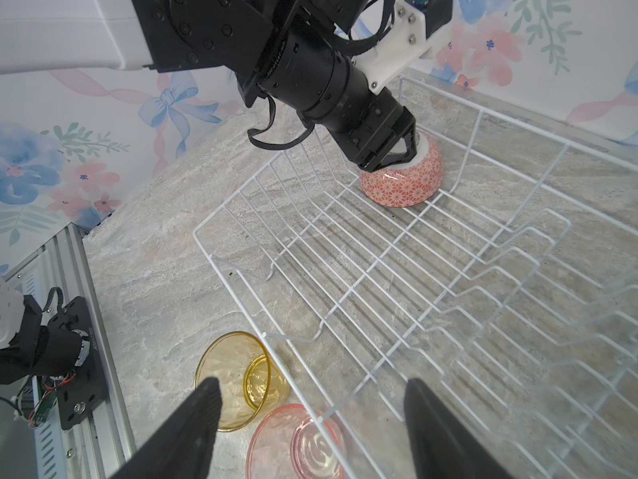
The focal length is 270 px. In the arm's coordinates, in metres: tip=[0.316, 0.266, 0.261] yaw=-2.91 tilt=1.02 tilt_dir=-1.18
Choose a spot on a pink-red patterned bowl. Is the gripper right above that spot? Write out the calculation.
Pink-red patterned bowl: at (405, 187)
Going straight down, the gripper lands at: (364, 403)
Error right in the image: about 0.079 m
Error up in the image: about 0.224 m
Image right, in the arm's axes = (cos(yaw), sin(yaw)) = (cos(-2.91), sin(-2.91)) = (-0.973, -0.230)
Image up, in the arm's axes = (-sin(yaw), cos(yaw)) = (0.230, -0.973)
Move = error right * image right + error up * image up = 0.079 * (-0.973, -0.230) + 0.224 * (0.230, -0.973) = (-0.025, -0.236) m
New position = tip + move = (0.316, 0.266) + (-0.025, -0.236) = (0.291, 0.030) m
Distance to move = sqrt((-0.025)^2 + (-0.236)^2) = 0.237 m
Lined up (within 0.02 m)? 0.237 >= 0.02, so no
